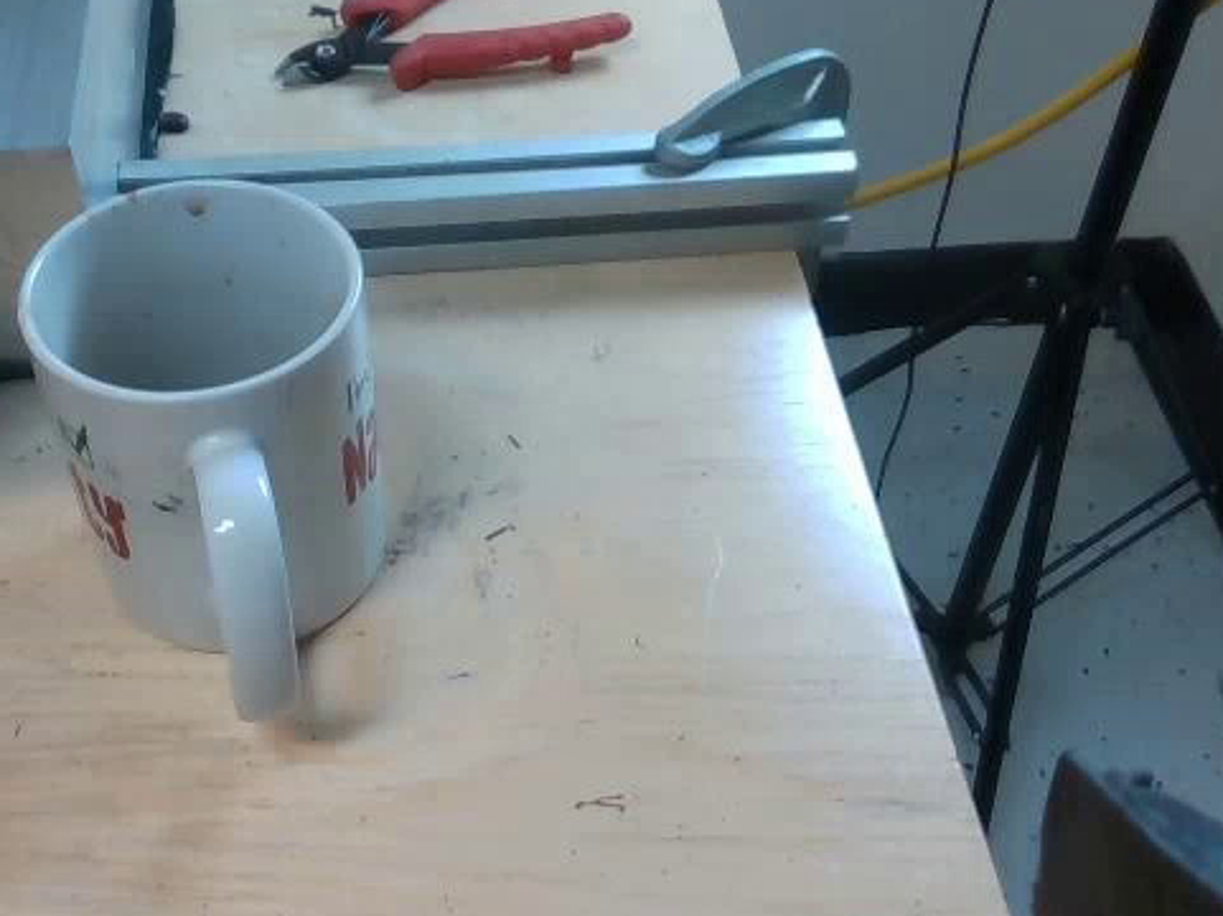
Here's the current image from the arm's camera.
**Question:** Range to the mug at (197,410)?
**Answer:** Roughly 358 mm from the viewpoint.

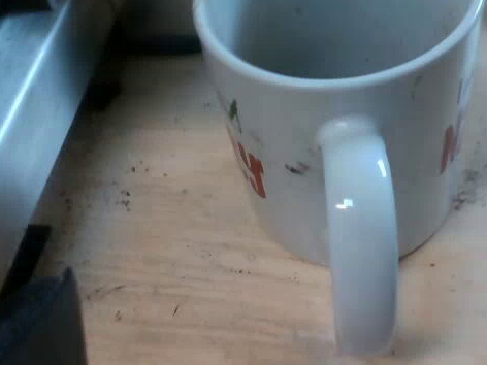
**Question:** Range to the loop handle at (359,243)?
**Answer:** Roughly 156 mm from the viewpoint.

